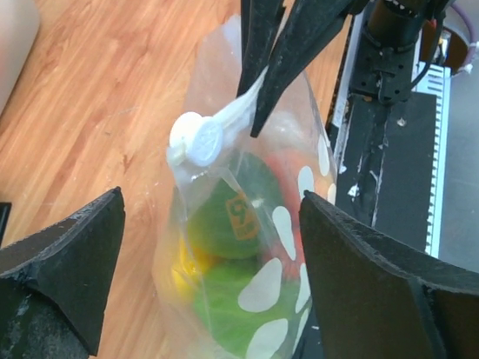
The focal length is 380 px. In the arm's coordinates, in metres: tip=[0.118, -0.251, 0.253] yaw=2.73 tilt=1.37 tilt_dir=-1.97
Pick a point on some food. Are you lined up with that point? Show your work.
Food: pixel (228, 220)
Going straight down, the gripper lands at: (212, 197)
Error right in the picture ~ 0.006 m
Error up in the picture ~ -0.006 m
Picture right, in the arm's axes = (cos(yaw), sin(yaw)) = (cos(2.73), sin(2.73)) = (-0.916, 0.400)
Picture up, in the arm's axes = (-sin(yaw), cos(yaw)) = (-0.400, -0.916)
Move = error right * picture right + error up * picture up = 0.006 * (-0.916, 0.400) + (-0.006) * (-0.400, -0.916) = (-0.003, 0.008) m
Goal = tip + move = (0.118, -0.251) + (-0.003, 0.008) = (0.115, -0.243) m
Length of the move = sqrt((-0.003)**2 + 0.008**2) = 0.009 m
Lined up (within 0.02 m)? 0.009 < 0.02, so yes
